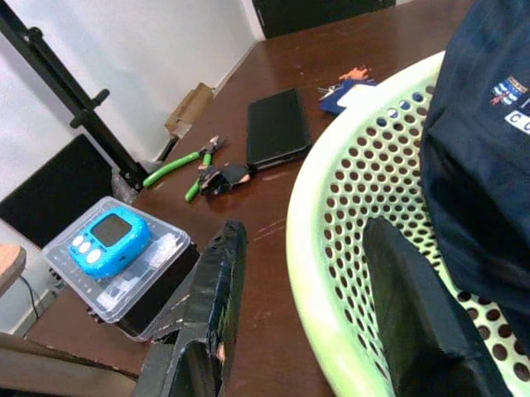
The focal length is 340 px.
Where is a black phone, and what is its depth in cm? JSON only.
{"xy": [277, 127], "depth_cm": 42.0}
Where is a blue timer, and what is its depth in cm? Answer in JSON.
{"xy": [108, 236], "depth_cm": 27.5}
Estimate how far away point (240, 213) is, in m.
0.344
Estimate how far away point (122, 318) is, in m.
0.248
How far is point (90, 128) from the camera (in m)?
1.173
